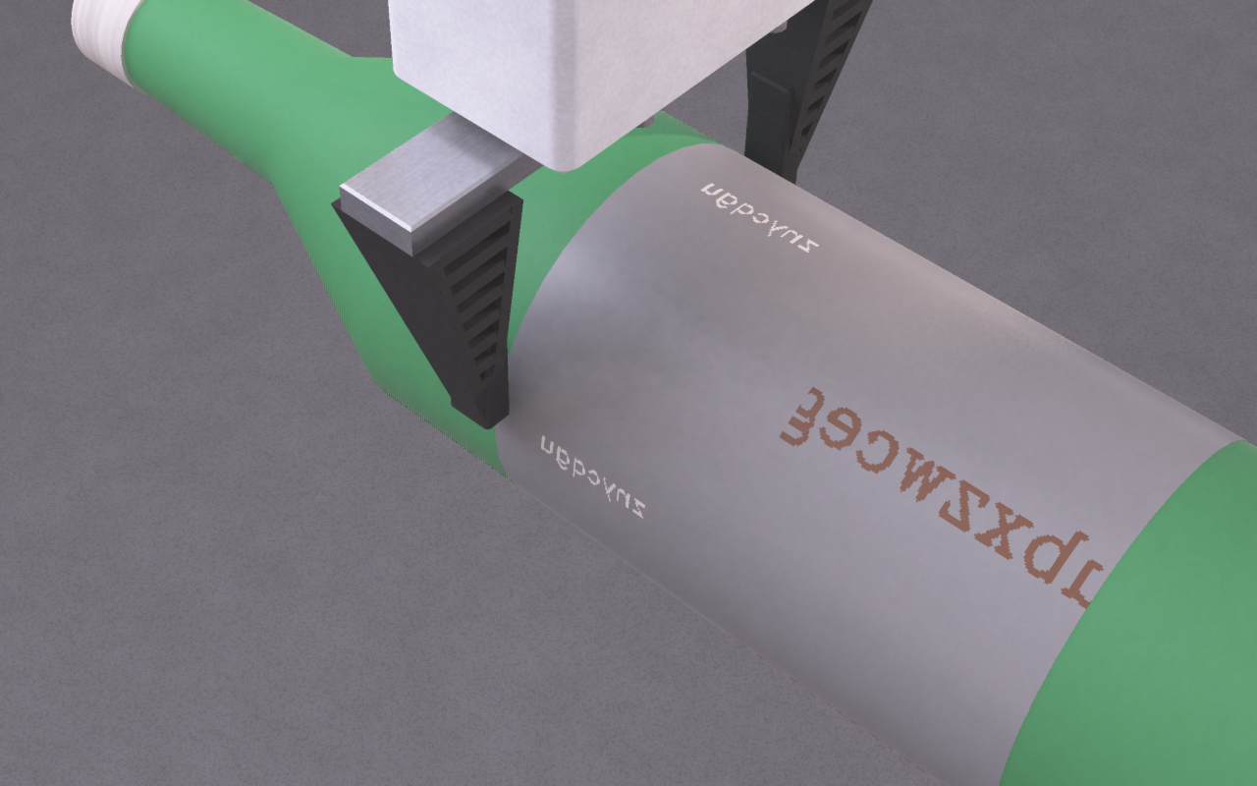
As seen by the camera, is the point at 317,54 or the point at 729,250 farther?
the point at 317,54

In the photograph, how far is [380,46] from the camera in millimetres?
2315

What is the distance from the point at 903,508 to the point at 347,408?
1.638m

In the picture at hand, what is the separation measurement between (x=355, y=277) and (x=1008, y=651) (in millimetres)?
142

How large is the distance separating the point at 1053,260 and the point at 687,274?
179.9 cm

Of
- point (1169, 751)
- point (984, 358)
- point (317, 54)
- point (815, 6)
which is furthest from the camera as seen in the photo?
point (317, 54)

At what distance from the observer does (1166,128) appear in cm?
224.3

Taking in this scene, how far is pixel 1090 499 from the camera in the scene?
12.31 inches

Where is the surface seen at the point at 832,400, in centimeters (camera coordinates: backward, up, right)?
(-33.0, -0.1, 3.3)

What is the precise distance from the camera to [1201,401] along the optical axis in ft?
6.425

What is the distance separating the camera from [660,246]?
0.351 metres

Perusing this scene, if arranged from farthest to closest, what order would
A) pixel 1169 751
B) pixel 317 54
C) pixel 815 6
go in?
pixel 317 54 → pixel 815 6 → pixel 1169 751

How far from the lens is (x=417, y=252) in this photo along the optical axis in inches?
12.12

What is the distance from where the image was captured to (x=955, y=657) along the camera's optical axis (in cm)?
31.7

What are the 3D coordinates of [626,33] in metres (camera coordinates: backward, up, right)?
(-0.300, 0.053, 0.000)

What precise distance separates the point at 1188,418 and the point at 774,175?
0.089 metres

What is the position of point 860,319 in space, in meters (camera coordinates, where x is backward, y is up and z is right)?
(-0.337, 0.012, 0.038)

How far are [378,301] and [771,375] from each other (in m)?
0.082

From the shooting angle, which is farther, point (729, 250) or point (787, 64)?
point (787, 64)

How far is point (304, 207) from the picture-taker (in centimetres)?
39.9

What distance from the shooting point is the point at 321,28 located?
2336mm

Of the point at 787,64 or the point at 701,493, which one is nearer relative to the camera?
the point at 701,493

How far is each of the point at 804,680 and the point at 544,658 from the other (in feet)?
4.598
